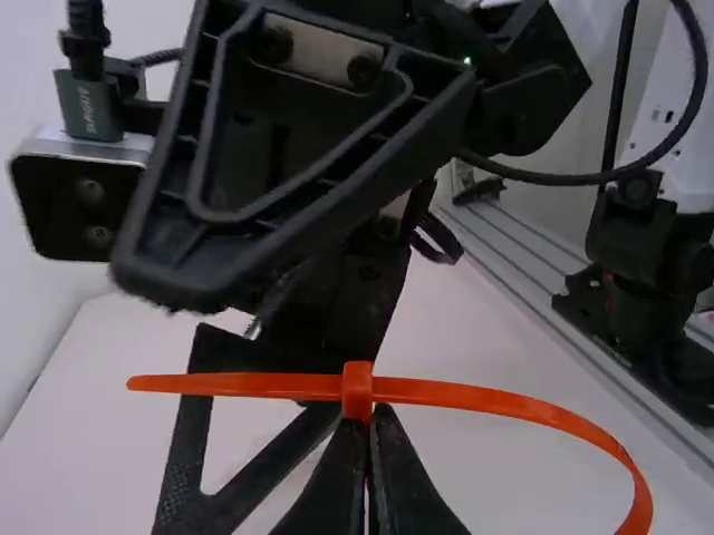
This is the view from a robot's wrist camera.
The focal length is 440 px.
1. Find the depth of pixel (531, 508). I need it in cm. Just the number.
34.5
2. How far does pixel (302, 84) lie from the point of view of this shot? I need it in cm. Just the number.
9.8
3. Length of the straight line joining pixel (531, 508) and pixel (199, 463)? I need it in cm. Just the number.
31.8
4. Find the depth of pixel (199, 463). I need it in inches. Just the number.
4.7
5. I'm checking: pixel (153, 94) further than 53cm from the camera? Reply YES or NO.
YES.
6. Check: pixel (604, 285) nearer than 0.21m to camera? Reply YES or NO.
NO.
